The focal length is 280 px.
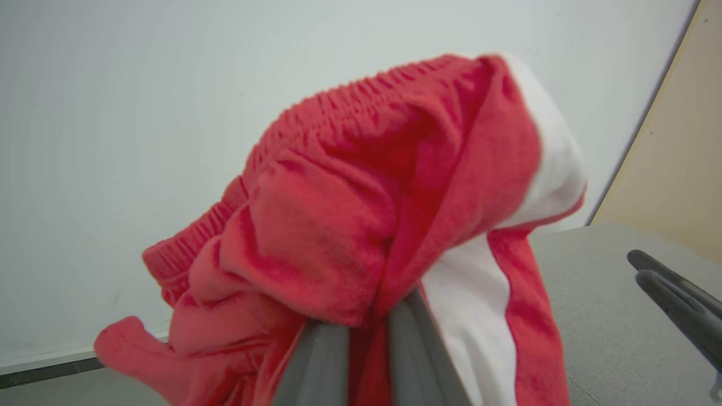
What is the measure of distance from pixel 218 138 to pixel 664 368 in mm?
768

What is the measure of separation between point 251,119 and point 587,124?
3.832 feet

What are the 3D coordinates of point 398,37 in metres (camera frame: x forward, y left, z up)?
(0.584, -0.077, 0.383)

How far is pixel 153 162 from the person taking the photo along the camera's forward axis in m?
0.472

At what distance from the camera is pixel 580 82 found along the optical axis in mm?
913

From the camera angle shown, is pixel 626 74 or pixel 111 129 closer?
pixel 111 129

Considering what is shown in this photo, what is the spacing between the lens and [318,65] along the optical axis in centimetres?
53.4

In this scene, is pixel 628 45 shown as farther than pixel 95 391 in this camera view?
Yes

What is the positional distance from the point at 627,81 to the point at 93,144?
59.01 inches

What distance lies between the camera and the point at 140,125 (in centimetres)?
44.1

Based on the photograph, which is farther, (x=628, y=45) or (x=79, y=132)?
(x=628, y=45)

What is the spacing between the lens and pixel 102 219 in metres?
0.468

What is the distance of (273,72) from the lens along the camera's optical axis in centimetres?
50.3

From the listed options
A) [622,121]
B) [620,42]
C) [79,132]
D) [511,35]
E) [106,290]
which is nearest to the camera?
[79,132]

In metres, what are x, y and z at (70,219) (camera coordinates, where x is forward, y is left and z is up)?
(0.445, 0.499, -0.006)

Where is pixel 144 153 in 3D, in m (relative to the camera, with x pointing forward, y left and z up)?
(0.460, 0.375, 0.107)

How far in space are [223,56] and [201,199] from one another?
26.3cm

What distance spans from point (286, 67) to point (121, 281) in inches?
20.69

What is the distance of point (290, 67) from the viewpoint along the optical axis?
51.2 centimetres

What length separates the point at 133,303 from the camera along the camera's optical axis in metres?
0.552

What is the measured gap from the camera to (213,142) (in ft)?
1.655

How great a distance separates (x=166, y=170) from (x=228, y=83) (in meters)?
0.191

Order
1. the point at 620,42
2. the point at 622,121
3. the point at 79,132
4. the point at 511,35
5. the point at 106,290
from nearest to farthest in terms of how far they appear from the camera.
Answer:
the point at 79,132
the point at 106,290
the point at 511,35
the point at 620,42
the point at 622,121
